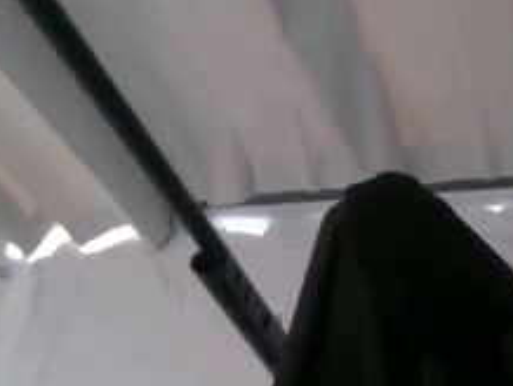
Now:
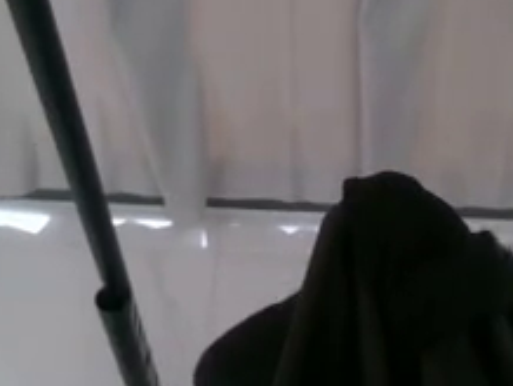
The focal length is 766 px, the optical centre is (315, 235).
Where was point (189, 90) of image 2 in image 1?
[368, 82]
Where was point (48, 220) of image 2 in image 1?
[269, 222]
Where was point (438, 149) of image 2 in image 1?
out of view
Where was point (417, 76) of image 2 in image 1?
out of view
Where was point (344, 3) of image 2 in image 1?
out of view
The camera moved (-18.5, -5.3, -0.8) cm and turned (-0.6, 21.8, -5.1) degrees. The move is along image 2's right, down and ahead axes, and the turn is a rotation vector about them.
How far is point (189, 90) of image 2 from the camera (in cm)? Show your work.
Match in image 1: (368, 82)
Lens distortion: small
Corrected for the turn = (368, 82) rotated by (0.6, -21.8, 5.1) degrees = (84, 59)
Parallax in x = 84 - 189 = -105 px
Pixels from centre = 84 - 315 = -231 px
Depth = (focal length * move right - pixels from centre * move ahead) / parallax = (766 * (-18.5) - (-231) * (-0.8)) / (-105) = (-14171 - 184.8) / (-105) = -14355.8 / (-105) = 136.7 cm
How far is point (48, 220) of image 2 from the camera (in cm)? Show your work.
Match in image 1: (269, 222)
Lens distortion: small
Corrected for the turn = (269, 222) rotated by (0.6, -21.8, 5.1) degrees = (-44, 194)
Parallax in x = -44 - 48 = -92 px
Pixels from centre = -44 - 315 = -359 px
Depth = (focal length * move right - pixels from centre * move ahead) / parallax = (766 * (-18.5) - (-359) * (-0.8)) / (-92) = (-14171 - 287.2) / (-92) = -14458.2 / (-92) = 157.2 cm
